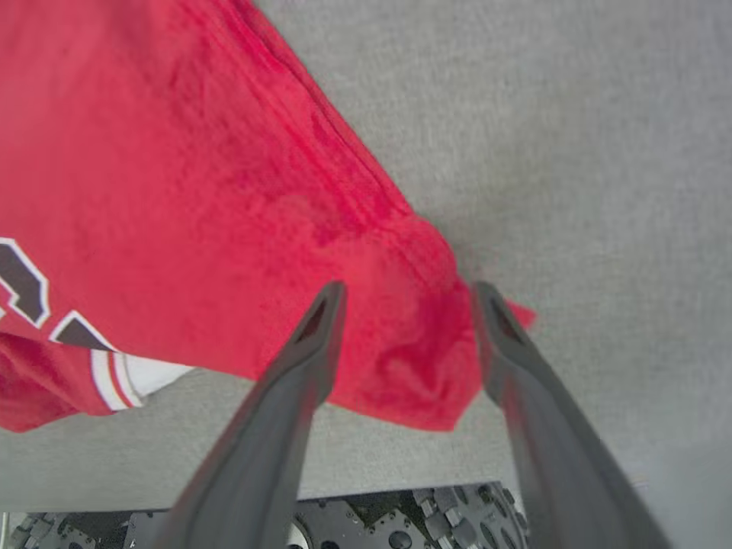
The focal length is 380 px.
Identify the one closer to the camera: the surface at (342, 180) or the surface at (215, 393). Answer in JSON.

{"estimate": "surface at (342, 180)"}

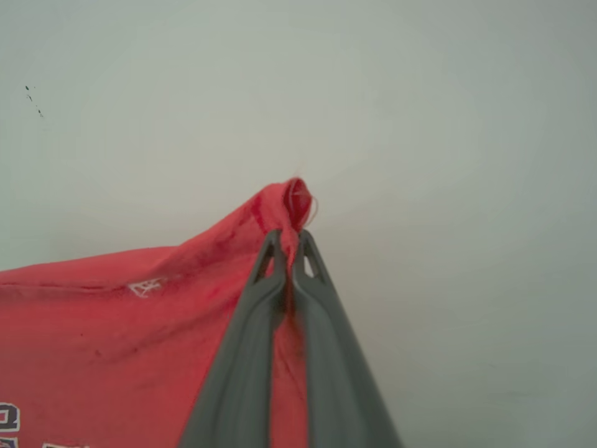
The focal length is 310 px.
Identify the one closer to the camera: the surface at (73, 188) or the surface at (517, 234). Answer in JSON.

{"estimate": "surface at (517, 234)"}

